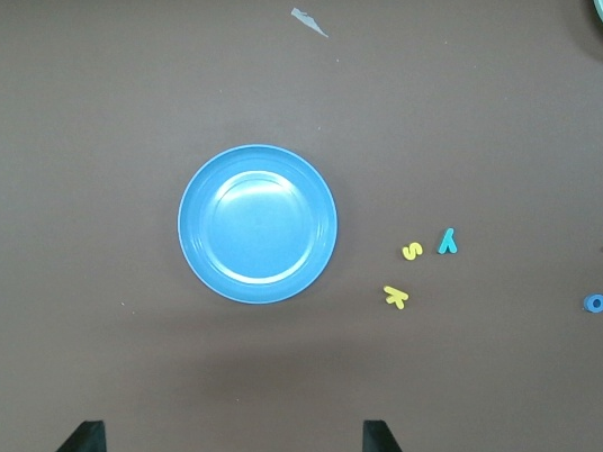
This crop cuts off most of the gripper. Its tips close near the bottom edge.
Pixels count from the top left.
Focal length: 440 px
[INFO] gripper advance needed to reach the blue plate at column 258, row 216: 16 in
